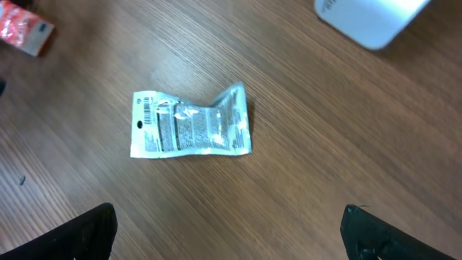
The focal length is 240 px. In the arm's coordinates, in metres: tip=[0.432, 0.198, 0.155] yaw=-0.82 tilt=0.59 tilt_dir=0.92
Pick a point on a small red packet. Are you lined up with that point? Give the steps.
Small red packet: at (26, 31)
Where the gripper would land: (246, 184)
Error right in the picture ≈ -0.286 m
Error up in the picture ≈ 0.193 m
Picture right, in the arm's axes = (cos(yaw), sin(yaw)) = (cos(-0.82), sin(-0.82)) = (0.682, -0.731)
Picture up, in the arm's axes = (-sin(yaw), cos(yaw)) = (0.731, 0.682)
Move = error right × picture right + error up × picture up = -0.286 × (0.682, -0.731) + 0.193 × (0.731, 0.682) = (-0.054, 0.341) m
Target = tip + move = (0.432, 0.198) + (-0.054, 0.341) = (0.378, 0.539) m
Distance to move = √((-0.054)² + 0.341²) = 0.345 m
Lined up (within 0.02 m)? 0.345 ≥ 0.02, so no
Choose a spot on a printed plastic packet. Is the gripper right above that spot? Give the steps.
Printed plastic packet: at (180, 128)
Where the gripper would land: (246, 184)
Error right in the picture ≈ -0.071 m
Error up in the picture ≈ 0.061 m
Picture right, in the arm's axes = (cos(yaw), sin(yaw)) = (cos(-0.82), sin(-0.82)) = (0.682, -0.731)
Picture up, in the arm's axes = (-sin(yaw), cos(yaw)) = (0.731, 0.682)
Move = error right × picture right + error up × picture up = -0.071 × (0.682, -0.731) + 0.061 × (0.731, 0.682) = (-0.004, 0.094) m
Target = tip + move = (0.432, 0.198) + (-0.004, 0.094) = (0.428, 0.292) m
Distance to move = √((-0.004)² + 0.094²) = 0.094 m
Lined up (within 0.02 m)? 0.094 ≥ 0.02, so no
